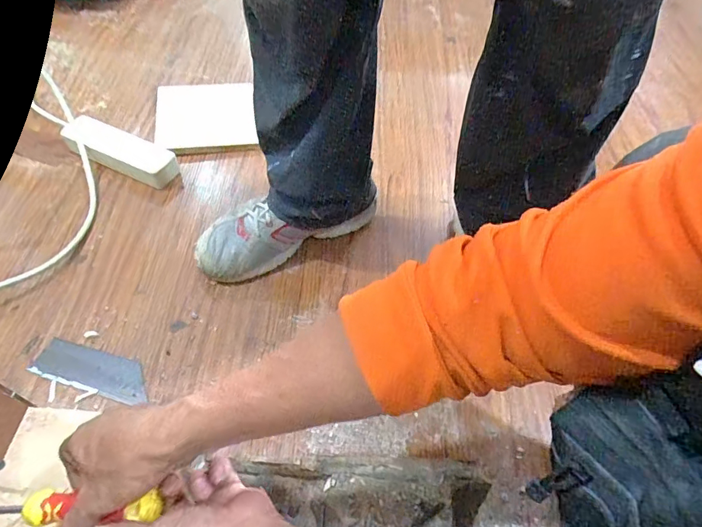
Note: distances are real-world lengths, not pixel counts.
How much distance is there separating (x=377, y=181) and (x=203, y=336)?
386mm

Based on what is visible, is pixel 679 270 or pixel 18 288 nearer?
pixel 679 270

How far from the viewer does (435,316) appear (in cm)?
27.9

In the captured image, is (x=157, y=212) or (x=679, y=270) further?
(x=157, y=212)

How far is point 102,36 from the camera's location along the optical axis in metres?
1.00

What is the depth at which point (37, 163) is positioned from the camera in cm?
76.9

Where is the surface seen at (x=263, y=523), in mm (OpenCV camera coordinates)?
(-61, 179, 312)

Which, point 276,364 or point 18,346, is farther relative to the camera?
point 18,346

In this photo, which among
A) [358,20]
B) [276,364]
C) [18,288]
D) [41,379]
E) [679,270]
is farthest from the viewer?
[18,288]

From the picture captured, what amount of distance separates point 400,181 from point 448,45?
0.50m

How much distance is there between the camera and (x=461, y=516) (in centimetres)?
54.4

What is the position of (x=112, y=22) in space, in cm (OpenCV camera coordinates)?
(-54.6, -55.2, 103.4)

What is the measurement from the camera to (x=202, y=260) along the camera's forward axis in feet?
2.09

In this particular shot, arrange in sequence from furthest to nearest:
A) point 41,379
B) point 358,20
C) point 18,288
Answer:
point 18,288 → point 41,379 → point 358,20

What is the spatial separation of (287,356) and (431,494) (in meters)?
0.34

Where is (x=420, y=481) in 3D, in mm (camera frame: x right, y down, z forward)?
(85, 265, 549)

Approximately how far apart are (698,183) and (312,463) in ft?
1.55

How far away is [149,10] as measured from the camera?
1.09 m

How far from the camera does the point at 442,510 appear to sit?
549 millimetres

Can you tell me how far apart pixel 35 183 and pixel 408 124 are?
26.55 inches

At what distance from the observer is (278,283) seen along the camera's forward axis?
2.153ft

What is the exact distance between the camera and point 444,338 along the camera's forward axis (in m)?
0.28

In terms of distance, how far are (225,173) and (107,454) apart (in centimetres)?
53.2
